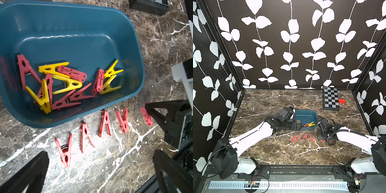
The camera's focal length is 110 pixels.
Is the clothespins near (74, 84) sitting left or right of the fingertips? Left.
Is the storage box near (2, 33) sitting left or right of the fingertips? Left.
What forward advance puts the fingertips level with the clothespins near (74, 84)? 14.6 centimeters.
